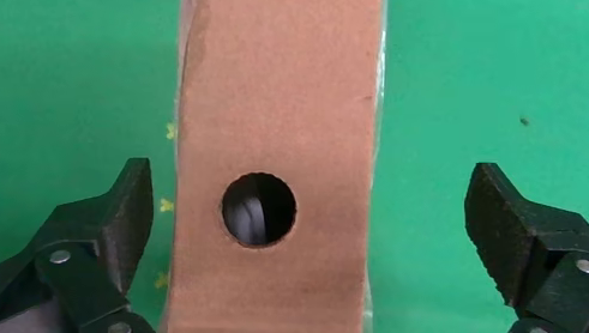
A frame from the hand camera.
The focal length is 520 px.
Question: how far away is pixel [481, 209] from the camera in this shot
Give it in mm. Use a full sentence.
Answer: From the viewpoint of this photo, pixel [481, 209] is 145 mm away.

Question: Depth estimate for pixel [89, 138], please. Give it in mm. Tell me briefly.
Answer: The scene depth at pixel [89, 138] is 346 mm.

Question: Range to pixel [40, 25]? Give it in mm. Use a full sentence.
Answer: Relative to the camera, pixel [40, 25] sits at a depth of 338 mm.

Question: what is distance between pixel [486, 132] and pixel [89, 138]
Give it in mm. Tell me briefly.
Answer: The straight-line distance between pixel [486, 132] and pixel [89, 138] is 276 mm.

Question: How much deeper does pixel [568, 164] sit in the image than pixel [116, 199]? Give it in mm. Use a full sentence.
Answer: Behind pixel [116, 199], at a greater camera distance, sits pixel [568, 164], by 259 mm.

